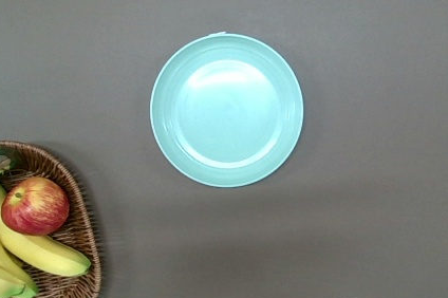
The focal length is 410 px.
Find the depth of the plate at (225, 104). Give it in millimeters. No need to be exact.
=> ~546 mm
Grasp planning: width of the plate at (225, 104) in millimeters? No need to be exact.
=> ~197 mm
